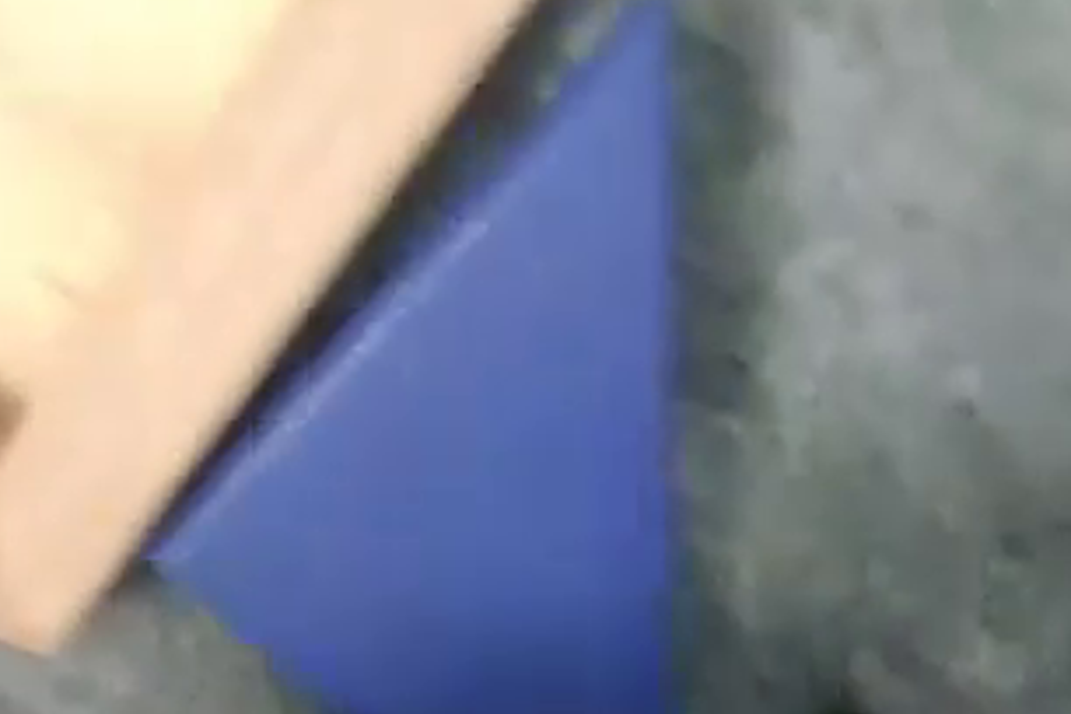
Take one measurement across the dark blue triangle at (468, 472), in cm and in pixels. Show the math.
Actual span ≈ 3.0 cm
Opposite edges: (207, 474), (669, 472)
Span in pixels = √((669 − 207)² + (474 − 472)²) = 462 px
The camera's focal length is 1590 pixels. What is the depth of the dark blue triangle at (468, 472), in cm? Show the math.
Depth = focal length × actual span / span in pixels = 1590 × 3.0 / 462 = 10.3 cm
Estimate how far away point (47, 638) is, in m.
0.105
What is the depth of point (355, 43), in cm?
8.9
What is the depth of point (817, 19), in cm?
9.9
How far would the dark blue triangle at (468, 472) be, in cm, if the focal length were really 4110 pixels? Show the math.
Depth = focal length × actual span / span in pixels = 4110 × 3.0 / 462 = 26.7 cm
